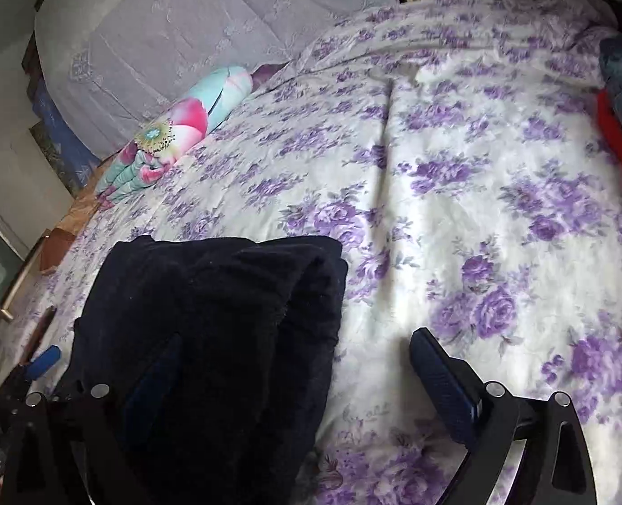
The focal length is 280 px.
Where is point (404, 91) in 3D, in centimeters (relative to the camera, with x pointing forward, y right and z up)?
(29.5, 12.1, 20.4)

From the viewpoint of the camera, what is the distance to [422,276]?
0.131 m

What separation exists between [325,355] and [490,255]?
0.310 feet

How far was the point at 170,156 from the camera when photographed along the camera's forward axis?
47.7 cm

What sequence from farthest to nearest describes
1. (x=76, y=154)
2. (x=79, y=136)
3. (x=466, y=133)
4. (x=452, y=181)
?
(x=76, y=154) → (x=79, y=136) → (x=466, y=133) → (x=452, y=181)

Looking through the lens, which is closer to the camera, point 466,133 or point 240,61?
point 466,133

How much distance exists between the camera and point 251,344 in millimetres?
100

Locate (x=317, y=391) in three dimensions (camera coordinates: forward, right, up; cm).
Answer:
(10.2, 0.3, -5.6)

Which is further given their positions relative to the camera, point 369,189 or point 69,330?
point 69,330

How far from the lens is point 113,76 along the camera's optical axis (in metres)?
0.667

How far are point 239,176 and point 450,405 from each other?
32.0 cm

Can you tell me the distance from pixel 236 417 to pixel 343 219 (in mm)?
136

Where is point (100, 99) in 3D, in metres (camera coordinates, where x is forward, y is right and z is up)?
(0.736, -0.831, 0.618)

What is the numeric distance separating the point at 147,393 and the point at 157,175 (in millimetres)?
533

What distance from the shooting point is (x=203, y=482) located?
68 millimetres

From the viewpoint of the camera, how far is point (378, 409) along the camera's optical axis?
100 mm

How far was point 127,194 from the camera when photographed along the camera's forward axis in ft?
1.883

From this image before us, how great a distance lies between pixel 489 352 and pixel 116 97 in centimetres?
122.6

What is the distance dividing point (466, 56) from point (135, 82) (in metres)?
1.010

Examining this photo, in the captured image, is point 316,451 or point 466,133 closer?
point 316,451

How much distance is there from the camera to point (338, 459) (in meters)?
0.091

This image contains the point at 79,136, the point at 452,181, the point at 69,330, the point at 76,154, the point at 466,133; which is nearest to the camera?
the point at 452,181

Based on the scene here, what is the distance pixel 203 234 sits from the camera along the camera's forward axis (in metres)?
0.258
